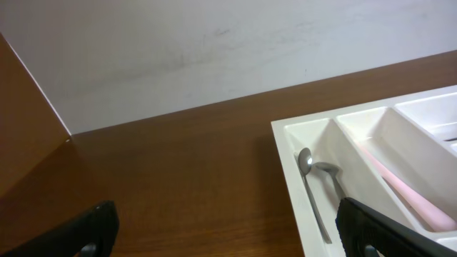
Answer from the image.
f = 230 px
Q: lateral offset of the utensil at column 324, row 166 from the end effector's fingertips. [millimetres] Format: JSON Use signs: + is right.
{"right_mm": 135}

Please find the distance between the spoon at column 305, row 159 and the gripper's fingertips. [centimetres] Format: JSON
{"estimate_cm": 25.5}

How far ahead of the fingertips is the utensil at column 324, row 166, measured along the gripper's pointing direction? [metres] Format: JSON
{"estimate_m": 0.200}

